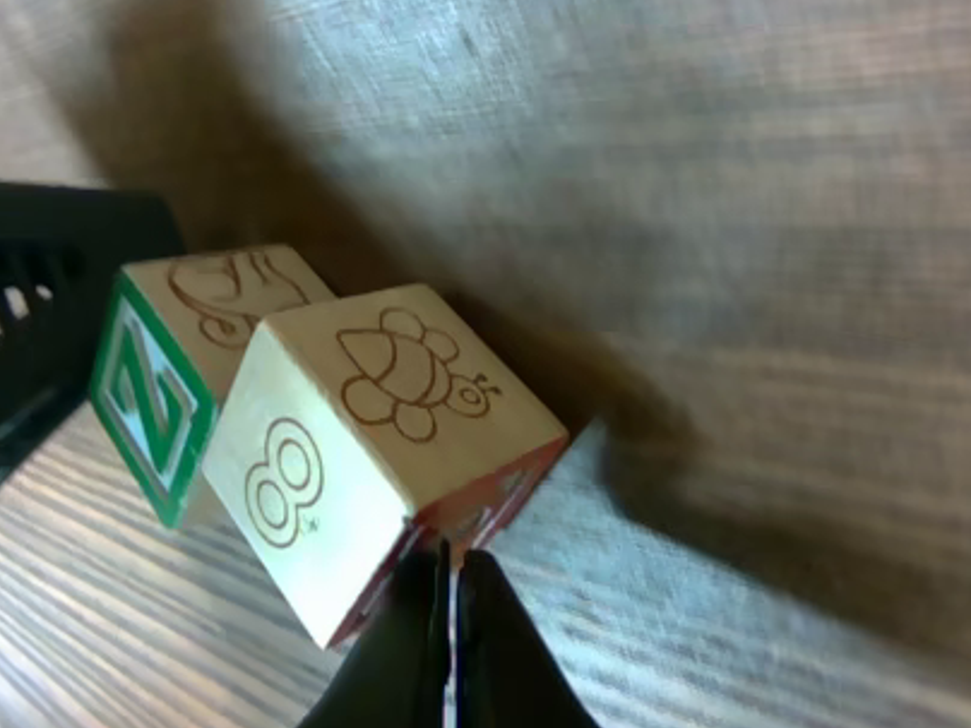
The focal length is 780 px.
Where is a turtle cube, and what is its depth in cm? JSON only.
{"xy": [385, 450], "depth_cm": 8.6}
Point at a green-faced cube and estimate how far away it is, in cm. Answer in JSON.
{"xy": [193, 301], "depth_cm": 11.2}
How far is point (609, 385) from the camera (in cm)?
9.8
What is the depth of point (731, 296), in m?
0.086
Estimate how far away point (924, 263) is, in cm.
7.3
